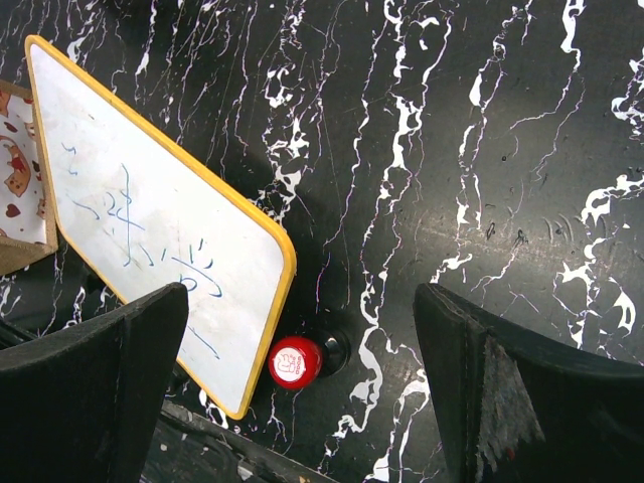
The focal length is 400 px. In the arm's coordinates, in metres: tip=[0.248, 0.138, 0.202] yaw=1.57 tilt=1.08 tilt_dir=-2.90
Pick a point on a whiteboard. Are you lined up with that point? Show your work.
Whiteboard: pixel (148, 216)
Spot straight below the gripper: (399, 297)
Offset right in the image ≈ -0.164 m
Offset up in the image ≈ 0.059 m
Image right, in the arm's axes = (cos(yaw), sin(yaw)) = (cos(1.57), sin(1.57)) = (0.001, 1.000)
Image up, in the arm's axes = (-sin(yaw), cos(yaw)) = (-1.000, 0.001)
Move = offset right · image right + offset up · image up = -0.164 · (0.001, 1.000) + 0.059 · (-1.000, 0.001) = (-0.059, -0.164) m
Target = tip + move = (0.248, 0.138) + (-0.059, -0.164) = (0.189, -0.026) m
Length of the move = √((-0.059)² + (-0.164)²) = 0.174 m
Lined up (within 0.02 m)? 0.174 ≥ 0.02, so no
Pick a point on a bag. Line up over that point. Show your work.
Bag: pixel (27, 221)
Spot straight below the gripper: (399, 297)
Offset right in the image ≈ -0.415 m
Offset up in the image ≈ 0.087 m
Image right, in the arm's axes = (cos(yaw), sin(yaw)) = (cos(1.57), sin(1.57)) = (0.001, 1.000)
Image up, in the arm's axes = (-sin(yaw), cos(yaw)) = (-1.000, 0.001)
Move = offset right · image right + offset up · image up = -0.415 · (0.001, 1.000) + 0.087 · (-1.000, 0.001) = (-0.087, -0.415) m
Target = tip + move = (0.248, 0.138) + (-0.087, -0.415) = (0.161, -0.277) m
Length of the move = √((-0.087)² + (-0.415)²) = 0.424 m
Already lined up (within 0.02 m)? 0.424 ≥ 0.02, so no
